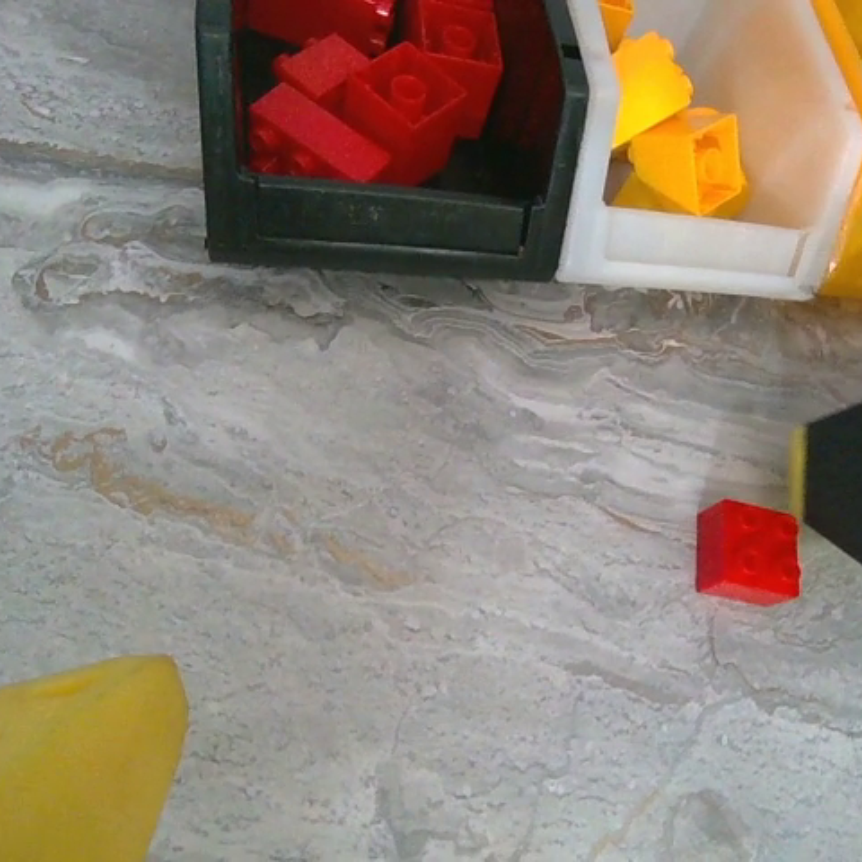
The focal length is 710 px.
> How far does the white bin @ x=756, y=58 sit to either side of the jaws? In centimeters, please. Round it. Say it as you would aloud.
ten centimetres to the right
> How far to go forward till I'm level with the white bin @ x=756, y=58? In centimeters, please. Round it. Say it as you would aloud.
thirty centimetres
